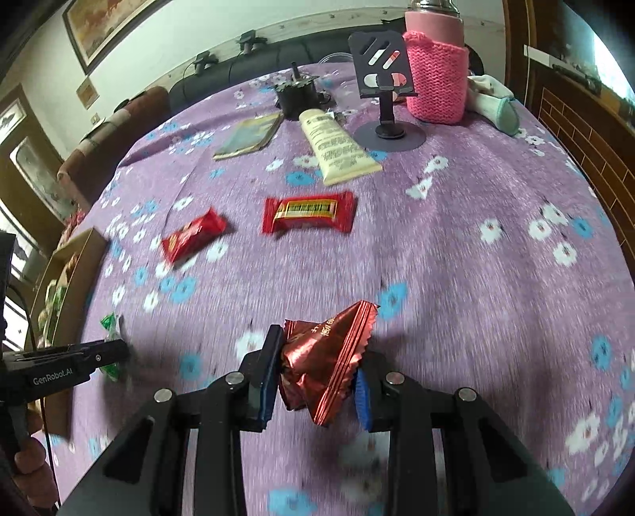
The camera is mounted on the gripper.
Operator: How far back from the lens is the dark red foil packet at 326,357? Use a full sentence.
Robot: Seen from the camera, the dark red foil packet at 326,357 lies at a depth of 9.0 centimetres.
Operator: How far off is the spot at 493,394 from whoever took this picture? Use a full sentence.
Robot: The estimated depth of the spot at 493,394 from the camera is 8.8 centimetres.
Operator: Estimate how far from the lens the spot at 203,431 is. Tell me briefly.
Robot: The spot at 203,431 is at a depth of 5.0 centimetres.
